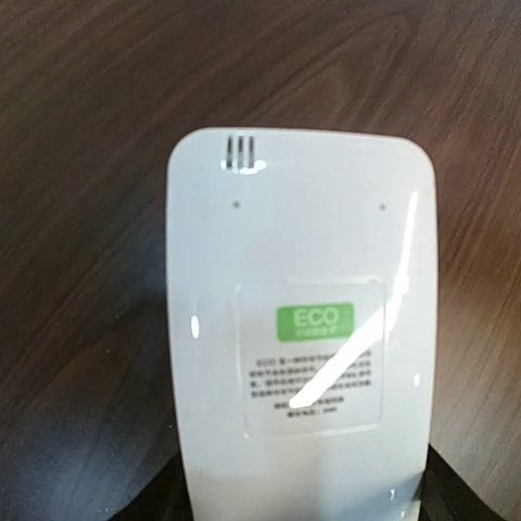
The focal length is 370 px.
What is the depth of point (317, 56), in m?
0.164
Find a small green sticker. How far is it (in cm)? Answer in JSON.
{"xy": [322, 320], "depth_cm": 6.6}
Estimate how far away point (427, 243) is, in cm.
7.0
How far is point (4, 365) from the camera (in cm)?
10.5
